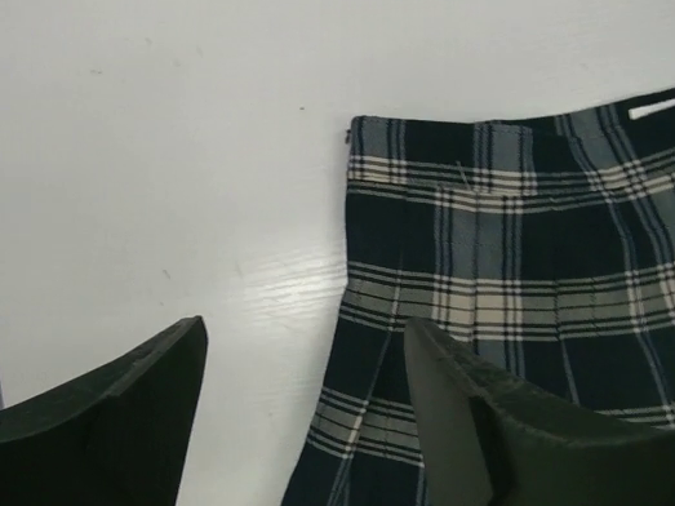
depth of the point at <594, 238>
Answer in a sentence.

That's 32 centimetres.

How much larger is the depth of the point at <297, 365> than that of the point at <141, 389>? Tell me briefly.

Just about 25 centimetres.

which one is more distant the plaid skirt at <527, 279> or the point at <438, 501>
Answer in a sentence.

The plaid skirt at <527, 279> is the more distant one.

